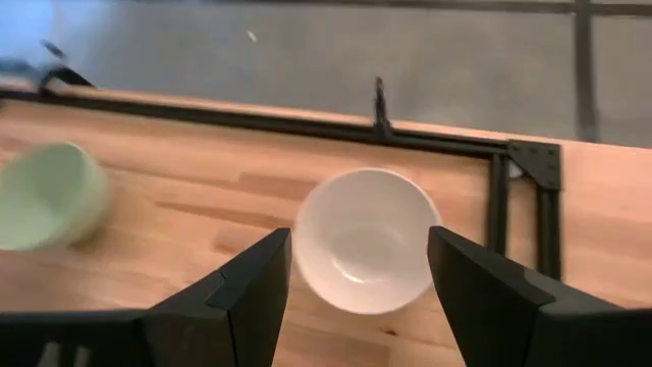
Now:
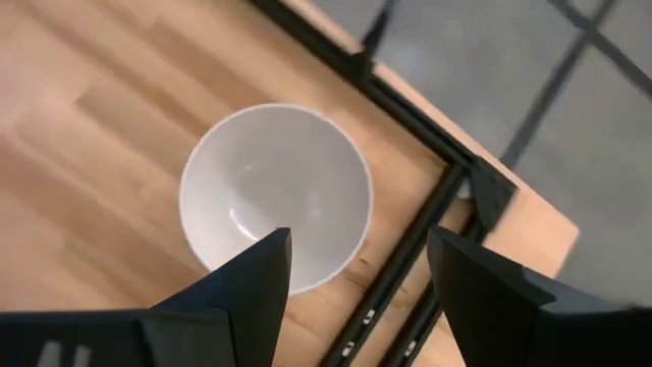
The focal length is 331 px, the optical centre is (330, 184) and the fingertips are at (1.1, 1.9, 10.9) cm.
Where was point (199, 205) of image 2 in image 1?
[315, 273]
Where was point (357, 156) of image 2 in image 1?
[412, 186]
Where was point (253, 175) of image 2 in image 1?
[342, 238]
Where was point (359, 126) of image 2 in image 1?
[406, 170]
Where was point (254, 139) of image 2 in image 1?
[331, 213]
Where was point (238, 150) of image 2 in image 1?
[324, 225]
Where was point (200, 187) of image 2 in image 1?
[309, 260]
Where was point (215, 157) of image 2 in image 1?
[310, 236]
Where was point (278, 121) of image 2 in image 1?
[342, 190]
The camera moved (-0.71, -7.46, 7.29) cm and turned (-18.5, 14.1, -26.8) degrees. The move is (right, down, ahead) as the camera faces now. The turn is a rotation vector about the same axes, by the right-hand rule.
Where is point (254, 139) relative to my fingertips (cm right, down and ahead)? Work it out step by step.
Match in image 1: (331, 213)
Lens distortion: small
Corrected for the turn = (331, 213) rotated by (18.5, -14.1, 26.8) degrees = (261, 85)
Disparity in y = 85 - 139 = -54 px
Pixels from centre = 85 - 184 = -99 px
Depth = (focal length · move down - pixels from centre · move ahead) / disparity = (331 · (-7.46) - (-99) · 7.29) / (-54) = (-2469.26 - (-721.71)) / (-54) = -1747.55 / (-54) = 32.4 cm
Right of the camera = (x - centre x) · depth / focal length = (254 - 330) · 32.4 / 331 = -7.4 cm
Down from the camera = (y - centre y) · depth / focal length = (139 - 184) · 32.4 / 331 = -4.4 cm
Offset = (right, down, depth) - fingertips = (-7.4, -4.4, 32.4) - (1.1, 1.9, 10.9) = (-8.5, -6.3, 21.5) cm
Between the fingers? no
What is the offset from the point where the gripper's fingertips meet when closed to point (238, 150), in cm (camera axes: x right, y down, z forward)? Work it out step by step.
Match in image 1: (324, 225)
Lens distortion: small
Corrected for the turn = (324, 225) rotated by (18.5, -14.1, 26.8) degrees = (249, 93)
Disparity in y = 93 - 150 = -57 px
Pixels from centre = 93 - 184 = -91 px
Depth = (focal length · move down - pixels from centre · move ahead) / disparity = (331 · (-7.46) - (-91) · 7.29) / (-57) = (-2469.26 - (-663.39)) / (-57) = -1805.87 / (-57) = 31.7 cm
Right of the camera = (x - centre x) · depth / focal length = (238 - 330) · 31.7 / 331 = -8.8 cm
Down from the camera = (y - centre y) · depth / focal length = (150 - 184) · 31.7 / 331 = -3.3 cm
Offset = (right, down, depth) - fingertips = (-8.8, -3.3, 31.7) - (1.1, 1.9, 10.9) = (-9.9, -5.2, 20.8) cm
Between the fingers? no
